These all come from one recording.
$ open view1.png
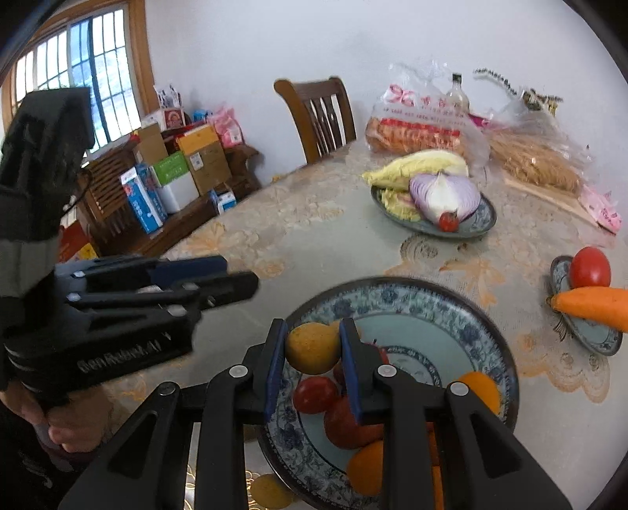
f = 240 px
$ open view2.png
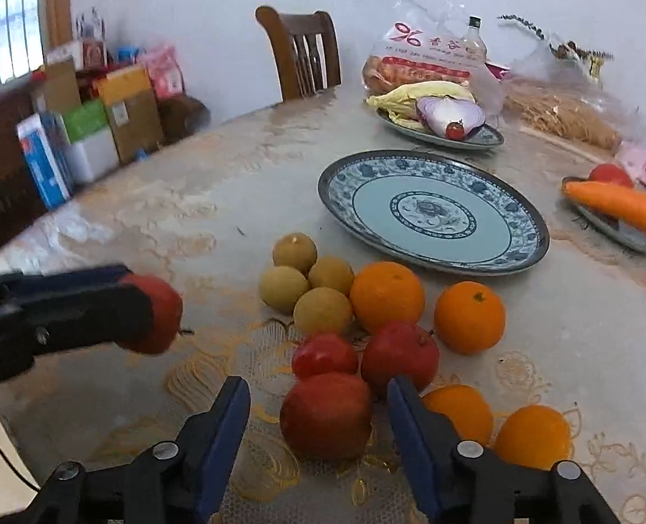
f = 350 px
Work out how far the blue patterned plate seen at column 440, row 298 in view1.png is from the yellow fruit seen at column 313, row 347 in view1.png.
12 centimetres.
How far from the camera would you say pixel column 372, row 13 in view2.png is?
102 centimetres.
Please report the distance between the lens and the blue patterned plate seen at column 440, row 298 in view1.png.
17 centimetres.
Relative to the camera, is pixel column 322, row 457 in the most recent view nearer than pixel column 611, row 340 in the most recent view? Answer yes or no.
Yes.
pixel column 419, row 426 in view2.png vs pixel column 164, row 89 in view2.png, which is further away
Pixel column 164, row 89 in view2.png.
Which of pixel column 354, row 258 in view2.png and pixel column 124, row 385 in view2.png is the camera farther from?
Pixel column 354, row 258 in view2.png.
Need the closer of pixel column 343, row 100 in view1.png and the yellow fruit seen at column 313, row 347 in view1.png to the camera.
The yellow fruit seen at column 313, row 347 in view1.png.
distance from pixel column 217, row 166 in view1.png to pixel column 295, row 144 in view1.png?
57 centimetres.
